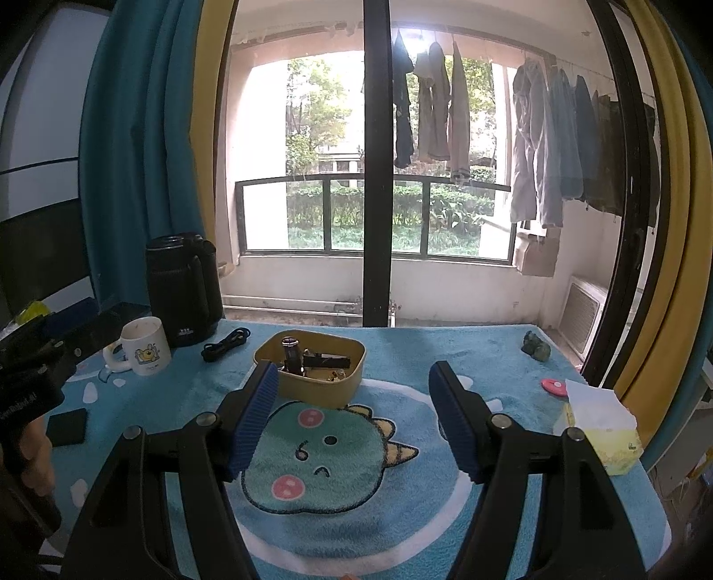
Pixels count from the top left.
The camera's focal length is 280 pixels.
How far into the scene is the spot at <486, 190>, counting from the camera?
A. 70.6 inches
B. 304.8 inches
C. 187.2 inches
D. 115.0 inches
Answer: A
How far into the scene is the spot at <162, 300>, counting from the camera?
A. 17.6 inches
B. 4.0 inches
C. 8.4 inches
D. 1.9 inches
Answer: A
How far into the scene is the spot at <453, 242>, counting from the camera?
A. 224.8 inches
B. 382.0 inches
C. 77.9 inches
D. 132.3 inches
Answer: C
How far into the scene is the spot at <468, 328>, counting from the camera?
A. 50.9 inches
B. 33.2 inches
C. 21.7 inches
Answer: C
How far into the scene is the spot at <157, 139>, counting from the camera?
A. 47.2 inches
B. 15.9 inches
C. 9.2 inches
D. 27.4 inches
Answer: B
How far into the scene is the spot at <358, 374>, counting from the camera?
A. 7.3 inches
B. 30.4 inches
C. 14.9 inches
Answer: C
